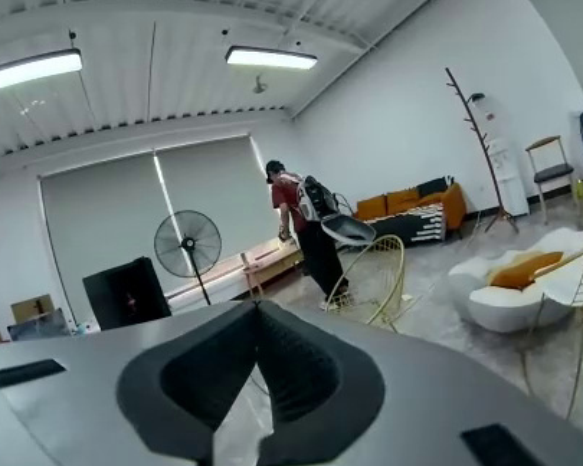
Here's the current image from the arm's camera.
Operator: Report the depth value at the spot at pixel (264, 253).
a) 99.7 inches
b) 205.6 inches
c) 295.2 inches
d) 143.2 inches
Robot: d)
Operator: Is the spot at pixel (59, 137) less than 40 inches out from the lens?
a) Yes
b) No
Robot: b)
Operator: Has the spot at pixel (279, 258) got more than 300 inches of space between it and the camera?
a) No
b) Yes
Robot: a)
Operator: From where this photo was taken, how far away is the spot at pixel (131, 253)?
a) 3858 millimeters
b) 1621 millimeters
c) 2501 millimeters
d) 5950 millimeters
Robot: c)
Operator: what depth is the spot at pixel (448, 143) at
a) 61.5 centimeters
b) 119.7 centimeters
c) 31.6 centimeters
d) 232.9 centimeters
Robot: d)
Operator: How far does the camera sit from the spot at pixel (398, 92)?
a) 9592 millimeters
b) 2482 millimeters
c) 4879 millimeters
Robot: b)
